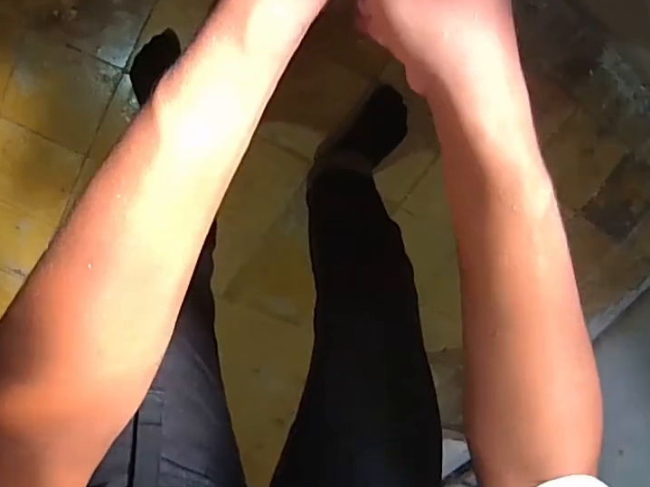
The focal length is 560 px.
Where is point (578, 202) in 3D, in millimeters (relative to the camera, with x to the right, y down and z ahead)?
(589, -85, 1190)

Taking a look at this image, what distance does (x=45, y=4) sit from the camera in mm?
807

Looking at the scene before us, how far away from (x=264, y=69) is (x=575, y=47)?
0.955 metres

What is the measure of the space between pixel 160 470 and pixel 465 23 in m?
0.450

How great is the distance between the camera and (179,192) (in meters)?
0.220

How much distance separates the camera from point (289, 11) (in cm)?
20.2

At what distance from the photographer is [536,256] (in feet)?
0.763

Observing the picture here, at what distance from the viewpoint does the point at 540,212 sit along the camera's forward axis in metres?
0.223

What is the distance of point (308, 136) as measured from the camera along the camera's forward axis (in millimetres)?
1078

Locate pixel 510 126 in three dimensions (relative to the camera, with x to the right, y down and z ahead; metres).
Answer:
(0.073, -0.044, 0.206)

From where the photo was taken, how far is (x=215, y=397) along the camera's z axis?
593 mm

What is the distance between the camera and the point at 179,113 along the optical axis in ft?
0.683

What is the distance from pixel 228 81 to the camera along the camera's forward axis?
20.7 cm

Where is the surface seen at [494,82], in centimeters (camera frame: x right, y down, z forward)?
(6.6, -5.9, 19.9)
